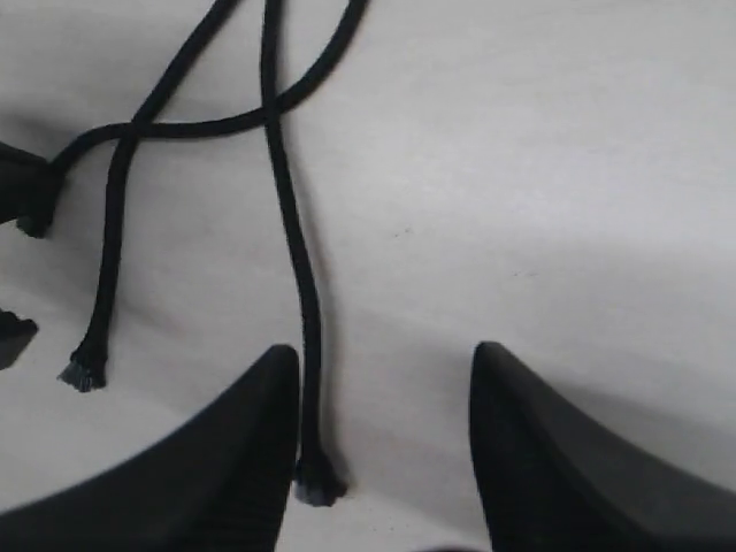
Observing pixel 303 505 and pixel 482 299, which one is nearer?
pixel 482 299

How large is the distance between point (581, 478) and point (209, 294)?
0.669 feet

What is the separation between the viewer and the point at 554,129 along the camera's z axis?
19.5 centimetres

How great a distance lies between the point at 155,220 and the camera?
0.848ft

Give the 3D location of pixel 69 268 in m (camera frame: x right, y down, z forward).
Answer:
(-0.145, 0.007, 0.278)

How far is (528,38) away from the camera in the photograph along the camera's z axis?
19.9 centimetres

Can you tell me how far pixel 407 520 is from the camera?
0.215m

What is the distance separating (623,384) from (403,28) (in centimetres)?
14.9

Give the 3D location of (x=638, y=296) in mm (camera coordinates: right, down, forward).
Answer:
(89, 13, 186)

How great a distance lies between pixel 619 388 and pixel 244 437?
150 millimetres

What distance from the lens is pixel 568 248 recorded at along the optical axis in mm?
194

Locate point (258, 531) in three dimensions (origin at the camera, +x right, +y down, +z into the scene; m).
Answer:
(-0.016, 0.040, 0.083)

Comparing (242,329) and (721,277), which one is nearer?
(721,277)

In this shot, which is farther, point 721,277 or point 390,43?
point 390,43

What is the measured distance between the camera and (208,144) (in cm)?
24.8

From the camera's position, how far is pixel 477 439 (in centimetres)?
11.1

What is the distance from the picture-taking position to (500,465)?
96 millimetres

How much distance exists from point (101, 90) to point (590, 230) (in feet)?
0.740

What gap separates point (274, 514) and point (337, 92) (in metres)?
0.168

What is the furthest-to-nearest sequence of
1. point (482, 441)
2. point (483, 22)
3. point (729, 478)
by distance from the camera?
point (483, 22), point (729, 478), point (482, 441)

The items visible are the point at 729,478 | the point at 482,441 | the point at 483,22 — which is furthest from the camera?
the point at 483,22

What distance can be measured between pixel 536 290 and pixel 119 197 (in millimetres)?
190

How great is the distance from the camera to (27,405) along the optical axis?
290mm
